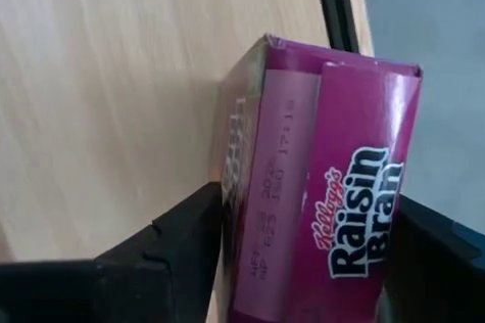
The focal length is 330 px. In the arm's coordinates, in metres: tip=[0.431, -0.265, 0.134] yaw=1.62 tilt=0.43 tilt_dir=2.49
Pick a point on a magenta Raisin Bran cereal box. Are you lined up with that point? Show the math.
Magenta Raisin Bran cereal box: pixel (343, 159)
Spot straight below the gripper: (297, 196)
Offset right in the picture ~ -0.002 m
Offset up in the picture ~ 0.015 m
Picture right, in the arm's axes = (cos(yaw), sin(yaw)) = (cos(1.62), sin(1.62)) = (-0.049, 0.999)
Picture up, in the arm's axes = (-sin(yaw), cos(yaw)) = (-0.999, -0.049)
Move = offset right * picture right + offset up * picture up = -0.002 * (-0.049, 0.999) + 0.015 * (-0.999, -0.049) = (-0.015, -0.003) m
Goal = tip + move = (0.431, -0.265) + (-0.015, -0.003) = (0.416, -0.268) m
Distance to move = sqrt((-0.015)**2 + (-0.003)**2) = 0.015 m
Lined up (within 0.02 m)? 0.015 < 0.02, so yes
